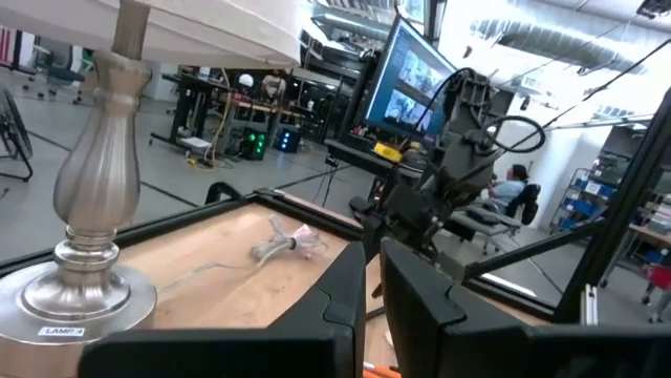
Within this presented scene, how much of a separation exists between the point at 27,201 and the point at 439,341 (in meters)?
2.878

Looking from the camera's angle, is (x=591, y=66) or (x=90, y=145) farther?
(x=591, y=66)

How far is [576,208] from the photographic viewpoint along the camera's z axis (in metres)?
4.825

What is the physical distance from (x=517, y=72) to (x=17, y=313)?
5.662m

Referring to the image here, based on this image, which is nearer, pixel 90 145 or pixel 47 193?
pixel 90 145

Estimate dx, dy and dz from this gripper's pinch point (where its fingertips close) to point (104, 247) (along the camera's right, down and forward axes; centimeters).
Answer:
(-21.2, 2.8, 18.0)

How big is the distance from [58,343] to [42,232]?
7.135 ft

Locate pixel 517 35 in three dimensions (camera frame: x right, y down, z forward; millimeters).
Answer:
(2166, -1902, 4067)

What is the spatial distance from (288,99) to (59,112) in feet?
9.921

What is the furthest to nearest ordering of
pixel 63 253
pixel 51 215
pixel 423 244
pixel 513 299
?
pixel 51 215, pixel 513 299, pixel 423 244, pixel 63 253

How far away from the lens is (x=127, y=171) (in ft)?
0.901

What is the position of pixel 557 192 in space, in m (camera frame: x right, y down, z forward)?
(3.230, 0.000, 4.968)

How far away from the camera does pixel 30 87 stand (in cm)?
454.5

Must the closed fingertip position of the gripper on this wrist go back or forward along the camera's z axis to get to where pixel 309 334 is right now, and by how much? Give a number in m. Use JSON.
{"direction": "back", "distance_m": 0.074}

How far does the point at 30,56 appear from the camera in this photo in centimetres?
456.3

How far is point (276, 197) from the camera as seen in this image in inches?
33.35

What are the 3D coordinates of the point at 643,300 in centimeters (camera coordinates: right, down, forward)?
(383.9, 135.9, 423.2)

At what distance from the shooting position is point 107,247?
29.3 cm

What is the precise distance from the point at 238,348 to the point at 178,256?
0.500 meters

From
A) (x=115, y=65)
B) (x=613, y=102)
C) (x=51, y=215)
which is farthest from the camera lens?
(x=613, y=102)

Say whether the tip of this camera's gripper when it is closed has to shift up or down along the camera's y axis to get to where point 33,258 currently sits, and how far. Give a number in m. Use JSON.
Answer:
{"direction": "down", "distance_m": 0.049}

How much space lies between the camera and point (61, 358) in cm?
25.3

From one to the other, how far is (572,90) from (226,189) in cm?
550.1

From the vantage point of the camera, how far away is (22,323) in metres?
0.255

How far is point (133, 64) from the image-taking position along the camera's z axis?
254 mm

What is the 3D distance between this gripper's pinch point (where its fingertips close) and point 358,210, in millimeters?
372

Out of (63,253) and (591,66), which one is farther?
(591,66)
